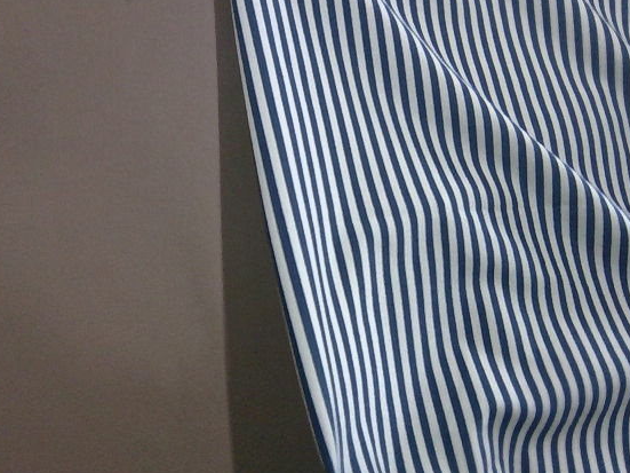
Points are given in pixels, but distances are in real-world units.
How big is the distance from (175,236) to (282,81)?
0.074 m

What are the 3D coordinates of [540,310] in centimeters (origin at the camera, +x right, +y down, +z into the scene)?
(9.6, 3.2, 23.0)

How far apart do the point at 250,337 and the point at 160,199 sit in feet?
0.201

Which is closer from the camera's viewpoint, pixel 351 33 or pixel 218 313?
pixel 218 313

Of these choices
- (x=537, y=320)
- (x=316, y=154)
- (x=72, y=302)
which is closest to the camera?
(x=72, y=302)

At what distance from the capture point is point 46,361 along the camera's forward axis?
0.178 metres

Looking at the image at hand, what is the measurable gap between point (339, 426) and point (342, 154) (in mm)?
102

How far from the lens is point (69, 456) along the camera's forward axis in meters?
0.174

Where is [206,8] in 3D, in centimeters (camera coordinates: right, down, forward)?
(-4.5, -9.4, 21.6)

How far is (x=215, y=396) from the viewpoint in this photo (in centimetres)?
18.8

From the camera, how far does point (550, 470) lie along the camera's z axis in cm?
21.9

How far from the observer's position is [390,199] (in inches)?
8.44

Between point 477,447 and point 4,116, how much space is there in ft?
0.705

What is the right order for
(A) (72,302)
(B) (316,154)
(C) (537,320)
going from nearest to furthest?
(A) (72,302) → (B) (316,154) → (C) (537,320)

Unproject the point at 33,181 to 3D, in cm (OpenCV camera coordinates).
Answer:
(-10.1, -2.0, 18.8)

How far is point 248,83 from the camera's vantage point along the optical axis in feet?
0.678

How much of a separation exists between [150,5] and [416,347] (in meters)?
0.173

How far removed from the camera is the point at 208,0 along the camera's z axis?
0.713ft

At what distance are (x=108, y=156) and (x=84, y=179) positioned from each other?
12 mm

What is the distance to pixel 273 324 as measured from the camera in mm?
198

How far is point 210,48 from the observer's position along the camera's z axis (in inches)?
8.39

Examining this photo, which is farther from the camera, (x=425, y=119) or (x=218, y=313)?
(x=425, y=119)

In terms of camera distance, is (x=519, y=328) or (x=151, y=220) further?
(x=519, y=328)
